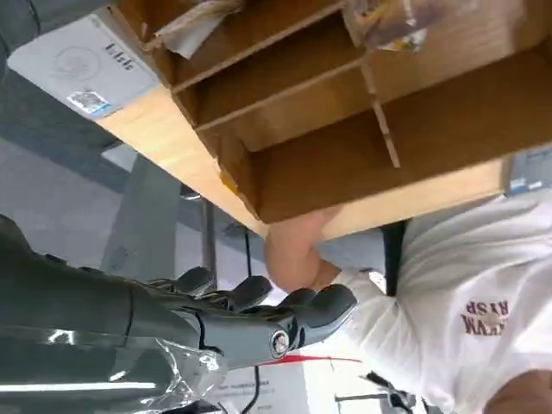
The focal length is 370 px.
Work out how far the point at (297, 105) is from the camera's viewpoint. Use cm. It's 27.0 centimeters away.
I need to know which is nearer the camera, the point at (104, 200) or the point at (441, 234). It's the point at (441, 234).
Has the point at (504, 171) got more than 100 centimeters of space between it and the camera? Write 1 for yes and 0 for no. 0
